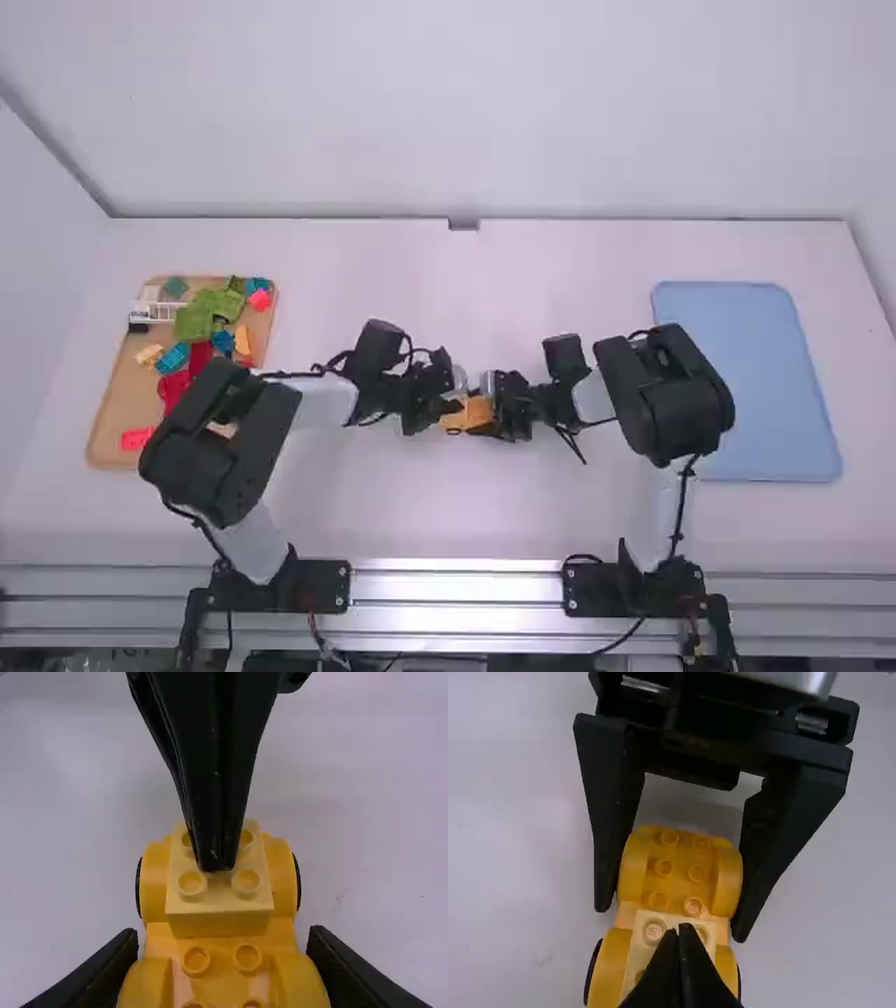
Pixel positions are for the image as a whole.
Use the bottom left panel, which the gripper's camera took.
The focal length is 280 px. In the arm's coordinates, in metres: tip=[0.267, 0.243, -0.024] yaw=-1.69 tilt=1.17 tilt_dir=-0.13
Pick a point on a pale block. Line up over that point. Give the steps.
Pale block: pixel (220, 902)
Going straight down, the gripper lands at: (227, 943)
Error right in the picture: about -0.002 m
Error up in the picture: about 0.003 m
Picture right, in the arm's axes = (cos(yaw), sin(yaw)) = (cos(-1.69), sin(-1.69)) = (-0.119, -0.993)
Picture up, in the arm's axes = (-sin(yaw), cos(yaw)) = (0.993, -0.119)
Move = error right * picture right + error up * picture up = -0.002 * (-0.119, -0.993) + 0.003 * (0.993, -0.119) = (0.003, 0.002) m
New position = tip + move = (0.267, 0.243) + (0.003, 0.002) = (0.270, 0.245) m
Length of the move = sqrt(0.003^2 + 0.002^2) = 0.004 m
Lined up before moving (within 0.02 m)? 0.004 < 0.02, so yes
